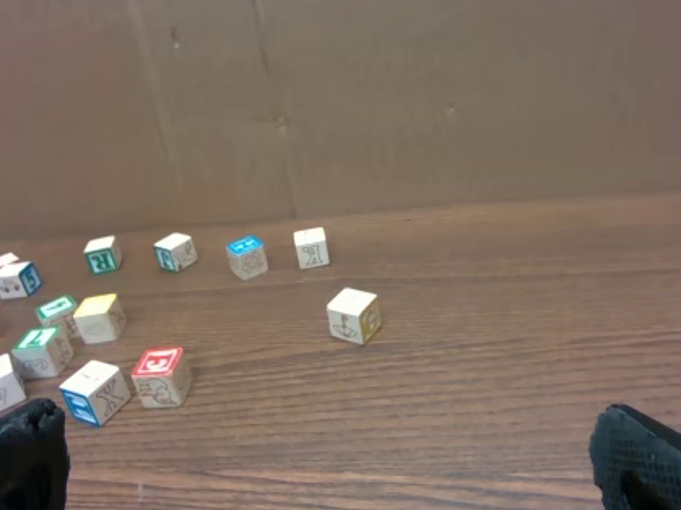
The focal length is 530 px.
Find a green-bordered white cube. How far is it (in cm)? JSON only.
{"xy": [41, 353], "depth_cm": 41.8}
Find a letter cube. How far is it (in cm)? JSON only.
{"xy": [95, 390], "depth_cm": 36.0}
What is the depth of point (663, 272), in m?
0.433
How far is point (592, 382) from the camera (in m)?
0.336
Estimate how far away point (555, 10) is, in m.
0.514
